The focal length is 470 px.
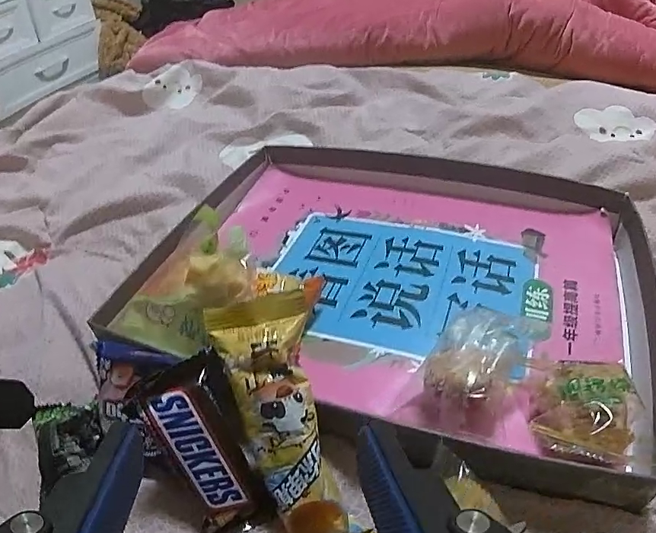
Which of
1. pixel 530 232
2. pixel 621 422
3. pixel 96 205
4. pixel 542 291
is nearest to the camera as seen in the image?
pixel 621 422

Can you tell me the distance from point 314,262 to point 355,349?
0.265ft

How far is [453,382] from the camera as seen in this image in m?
0.189

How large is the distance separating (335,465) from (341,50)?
2.124 feet

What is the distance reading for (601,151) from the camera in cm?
35.5

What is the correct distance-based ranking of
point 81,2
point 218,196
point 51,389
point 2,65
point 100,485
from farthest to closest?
1. point 81,2
2. point 2,65
3. point 218,196
4. point 51,389
5. point 100,485

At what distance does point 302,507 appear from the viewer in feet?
0.521

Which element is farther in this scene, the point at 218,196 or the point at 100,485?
the point at 218,196

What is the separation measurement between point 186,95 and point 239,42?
17.6 cm

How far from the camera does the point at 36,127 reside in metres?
0.510

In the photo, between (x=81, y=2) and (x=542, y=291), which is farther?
(x=81, y=2)

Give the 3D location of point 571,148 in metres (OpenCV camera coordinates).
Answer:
(0.222, -0.109, 0.372)

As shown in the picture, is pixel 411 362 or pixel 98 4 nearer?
pixel 411 362

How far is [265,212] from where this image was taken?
1.172ft

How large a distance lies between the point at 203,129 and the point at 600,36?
613 mm

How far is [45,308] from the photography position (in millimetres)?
272

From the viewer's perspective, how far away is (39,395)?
8.79 inches

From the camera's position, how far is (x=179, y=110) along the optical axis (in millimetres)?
582

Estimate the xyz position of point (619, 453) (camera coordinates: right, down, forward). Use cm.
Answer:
(12.2, 7.0, 15.2)

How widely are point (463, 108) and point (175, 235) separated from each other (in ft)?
1.045

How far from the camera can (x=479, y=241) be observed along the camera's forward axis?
30.7 cm

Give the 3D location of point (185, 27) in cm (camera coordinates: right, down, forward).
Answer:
(-27.4, -50.6, 84.9)

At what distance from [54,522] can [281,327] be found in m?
0.117
